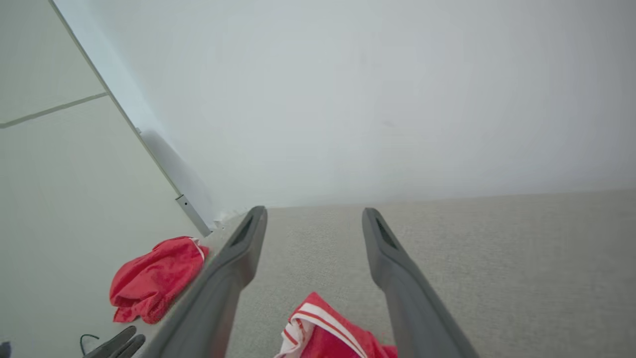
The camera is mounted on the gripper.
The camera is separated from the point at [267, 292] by 34.3 centimetres.
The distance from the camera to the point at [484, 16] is 40.7 centimetres.
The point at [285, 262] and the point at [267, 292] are 5.4 centimetres apart.
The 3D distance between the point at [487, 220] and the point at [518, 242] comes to 4.7 centimetres.
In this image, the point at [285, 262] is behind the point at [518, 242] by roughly 12.6 centimetres.
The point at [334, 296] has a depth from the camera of 29.0 centimetres.
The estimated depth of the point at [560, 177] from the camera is 48.0 centimetres.
